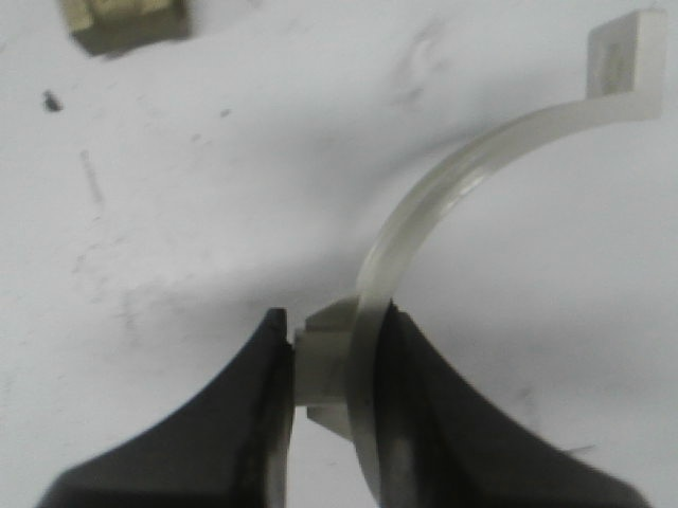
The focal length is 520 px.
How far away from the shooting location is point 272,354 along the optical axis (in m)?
0.102

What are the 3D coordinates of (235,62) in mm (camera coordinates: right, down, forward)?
(-37, -60, 187)

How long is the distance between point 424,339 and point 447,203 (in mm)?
32

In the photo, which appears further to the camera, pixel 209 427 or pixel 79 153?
pixel 79 153

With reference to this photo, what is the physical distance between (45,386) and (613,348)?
0.211 m

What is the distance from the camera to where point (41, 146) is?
0.191 m

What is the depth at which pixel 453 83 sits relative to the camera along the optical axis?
0.608 ft

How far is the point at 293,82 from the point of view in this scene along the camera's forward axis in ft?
0.612

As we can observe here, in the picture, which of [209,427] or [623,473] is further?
[623,473]

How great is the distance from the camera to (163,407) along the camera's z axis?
0.196m

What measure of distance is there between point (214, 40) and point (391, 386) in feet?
0.454

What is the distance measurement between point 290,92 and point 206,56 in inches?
1.29

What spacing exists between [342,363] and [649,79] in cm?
9.5

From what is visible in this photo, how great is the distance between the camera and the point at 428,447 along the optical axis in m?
0.078

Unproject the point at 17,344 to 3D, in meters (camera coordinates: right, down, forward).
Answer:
(-0.121, 0.043, 0.196)

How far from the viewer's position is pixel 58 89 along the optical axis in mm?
189

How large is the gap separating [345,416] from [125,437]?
0.112 meters

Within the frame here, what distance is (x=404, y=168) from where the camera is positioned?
18.8cm

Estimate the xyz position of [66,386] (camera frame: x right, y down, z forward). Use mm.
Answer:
(-103, 59, 197)

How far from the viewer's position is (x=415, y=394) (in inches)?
3.54

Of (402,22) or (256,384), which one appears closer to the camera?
(256,384)
